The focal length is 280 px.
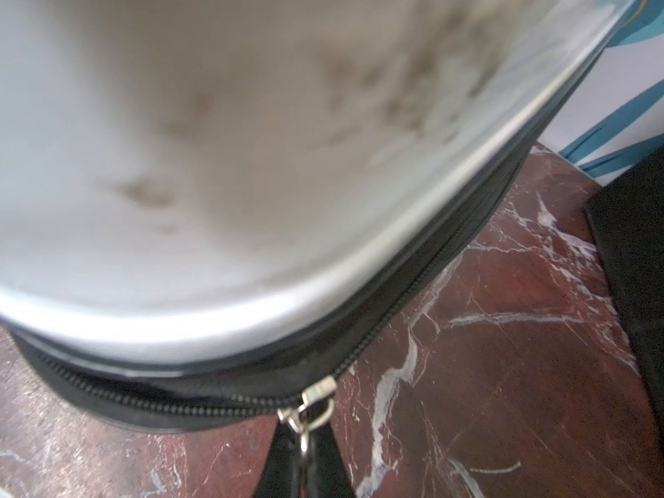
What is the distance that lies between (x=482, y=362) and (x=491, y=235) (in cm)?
11.3

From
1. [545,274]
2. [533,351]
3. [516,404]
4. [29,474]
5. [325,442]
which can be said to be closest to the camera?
[325,442]

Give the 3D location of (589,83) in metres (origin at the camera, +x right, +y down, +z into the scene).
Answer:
(0.284, -0.172, 0.345)

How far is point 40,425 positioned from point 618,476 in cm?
36.1

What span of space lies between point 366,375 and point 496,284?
139 millimetres

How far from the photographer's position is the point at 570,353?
0.24m

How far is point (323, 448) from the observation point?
0.07 meters

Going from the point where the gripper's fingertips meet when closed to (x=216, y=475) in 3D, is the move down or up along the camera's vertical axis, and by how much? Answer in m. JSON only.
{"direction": "down", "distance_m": 0.073}

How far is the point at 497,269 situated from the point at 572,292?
0.06 m

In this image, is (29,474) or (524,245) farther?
(524,245)

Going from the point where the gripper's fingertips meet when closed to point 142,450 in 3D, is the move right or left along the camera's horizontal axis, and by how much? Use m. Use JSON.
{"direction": "left", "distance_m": 0.101}

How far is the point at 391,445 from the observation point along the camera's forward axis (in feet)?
0.60

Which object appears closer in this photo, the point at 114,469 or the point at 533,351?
the point at 114,469

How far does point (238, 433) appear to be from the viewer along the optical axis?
0.17m

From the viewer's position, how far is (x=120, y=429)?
15.5 cm

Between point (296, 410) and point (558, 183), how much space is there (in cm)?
37.4

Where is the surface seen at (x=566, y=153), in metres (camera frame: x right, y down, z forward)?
(0.291, -0.112, 0.387)

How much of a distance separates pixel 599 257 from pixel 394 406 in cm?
24.2

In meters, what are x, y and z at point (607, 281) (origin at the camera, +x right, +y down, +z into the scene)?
(0.239, 0.027, 0.276)

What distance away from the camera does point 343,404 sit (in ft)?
0.62

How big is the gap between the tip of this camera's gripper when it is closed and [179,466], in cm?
11.9

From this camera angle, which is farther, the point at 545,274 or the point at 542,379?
the point at 545,274

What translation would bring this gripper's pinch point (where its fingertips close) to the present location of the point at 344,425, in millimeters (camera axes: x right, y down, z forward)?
(17, 56, 87)

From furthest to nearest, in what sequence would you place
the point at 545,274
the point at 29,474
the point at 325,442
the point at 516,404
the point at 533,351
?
the point at 545,274, the point at 533,351, the point at 516,404, the point at 29,474, the point at 325,442

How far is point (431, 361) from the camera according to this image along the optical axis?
213 mm

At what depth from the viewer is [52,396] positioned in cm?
15.4

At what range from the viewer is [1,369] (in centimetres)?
15.4
